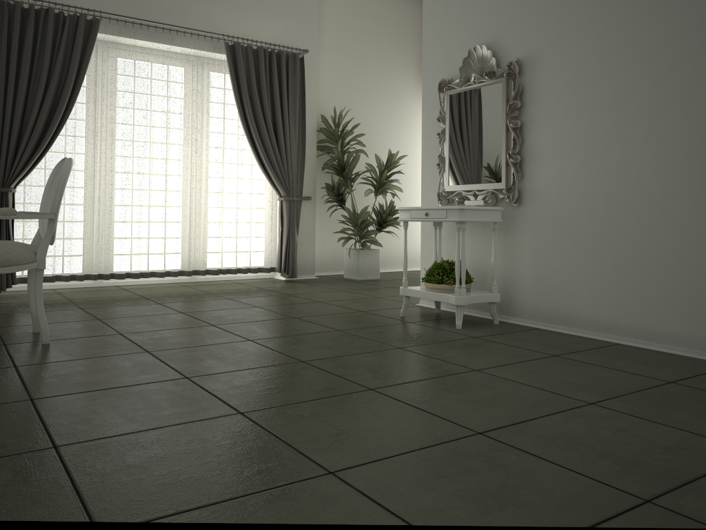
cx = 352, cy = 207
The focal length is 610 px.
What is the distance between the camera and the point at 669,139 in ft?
11.1

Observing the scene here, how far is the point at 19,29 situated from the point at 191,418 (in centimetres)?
460

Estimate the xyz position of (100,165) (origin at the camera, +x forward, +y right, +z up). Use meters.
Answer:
(5.87, -2.44, 0.41)

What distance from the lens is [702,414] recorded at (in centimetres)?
226

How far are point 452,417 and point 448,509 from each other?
2.31 ft

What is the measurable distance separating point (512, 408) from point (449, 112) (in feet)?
9.40

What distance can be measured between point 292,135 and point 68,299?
2.89 m

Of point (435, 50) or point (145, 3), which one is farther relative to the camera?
point (145, 3)

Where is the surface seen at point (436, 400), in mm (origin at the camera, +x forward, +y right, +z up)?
(2398, 330, -760)

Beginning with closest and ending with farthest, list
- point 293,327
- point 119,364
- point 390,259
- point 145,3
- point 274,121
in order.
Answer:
point 119,364
point 293,327
point 145,3
point 274,121
point 390,259

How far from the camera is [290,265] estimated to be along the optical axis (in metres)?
6.71

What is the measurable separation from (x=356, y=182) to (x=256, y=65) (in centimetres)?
212

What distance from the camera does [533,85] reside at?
4161mm

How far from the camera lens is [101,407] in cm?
227

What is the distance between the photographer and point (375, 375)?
2782 millimetres

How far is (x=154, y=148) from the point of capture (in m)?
6.17

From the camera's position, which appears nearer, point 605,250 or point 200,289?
point 605,250

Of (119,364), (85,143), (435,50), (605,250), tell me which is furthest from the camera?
(85,143)

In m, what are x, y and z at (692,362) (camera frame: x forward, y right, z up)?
(3.10, 1.73, -0.79)

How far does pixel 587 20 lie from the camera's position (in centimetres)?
382

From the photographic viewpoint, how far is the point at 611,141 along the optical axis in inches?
144

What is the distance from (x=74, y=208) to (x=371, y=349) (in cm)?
378

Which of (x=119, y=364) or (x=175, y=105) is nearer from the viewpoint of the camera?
(x=119, y=364)
